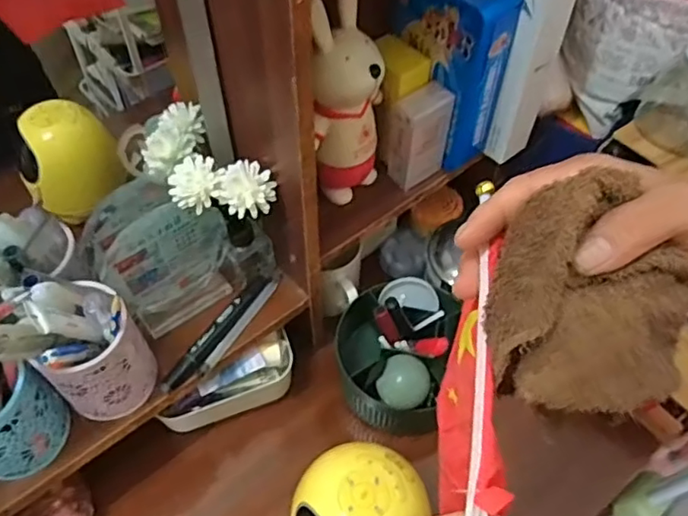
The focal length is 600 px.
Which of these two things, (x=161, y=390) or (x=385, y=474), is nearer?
(x=385, y=474)

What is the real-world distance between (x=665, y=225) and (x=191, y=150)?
0.39 meters

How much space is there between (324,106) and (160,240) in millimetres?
184

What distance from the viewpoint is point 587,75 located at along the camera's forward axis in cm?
63.3

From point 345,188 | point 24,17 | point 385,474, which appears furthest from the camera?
point 24,17

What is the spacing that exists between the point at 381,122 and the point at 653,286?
39.3 centimetres

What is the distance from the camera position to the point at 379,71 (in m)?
0.50

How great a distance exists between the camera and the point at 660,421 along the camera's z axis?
620 mm

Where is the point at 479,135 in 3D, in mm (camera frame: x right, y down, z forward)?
(139, -126, 629)

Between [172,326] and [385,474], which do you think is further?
[172,326]

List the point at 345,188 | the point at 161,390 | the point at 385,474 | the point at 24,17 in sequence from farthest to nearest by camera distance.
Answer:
the point at 24,17, the point at 345,188, the point at 161,390, the point at 385,474

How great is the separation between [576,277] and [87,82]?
1611mm

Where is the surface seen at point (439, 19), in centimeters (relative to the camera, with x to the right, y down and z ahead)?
(8.3, -20.8, 53.4)

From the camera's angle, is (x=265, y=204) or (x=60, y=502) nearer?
(x=265, y=204)

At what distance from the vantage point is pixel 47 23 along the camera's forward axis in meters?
0.68

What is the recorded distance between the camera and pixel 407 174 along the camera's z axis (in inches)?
24.00

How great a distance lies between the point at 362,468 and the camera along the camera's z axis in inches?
18.59

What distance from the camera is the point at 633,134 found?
0.58 m

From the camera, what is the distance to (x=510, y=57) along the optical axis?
1.840 ft

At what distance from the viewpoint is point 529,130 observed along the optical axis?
64.7 centimetres

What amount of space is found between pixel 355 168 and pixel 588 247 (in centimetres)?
36.0

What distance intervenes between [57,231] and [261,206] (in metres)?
0.19

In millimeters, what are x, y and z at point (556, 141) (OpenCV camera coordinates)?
(225, -123, 648)
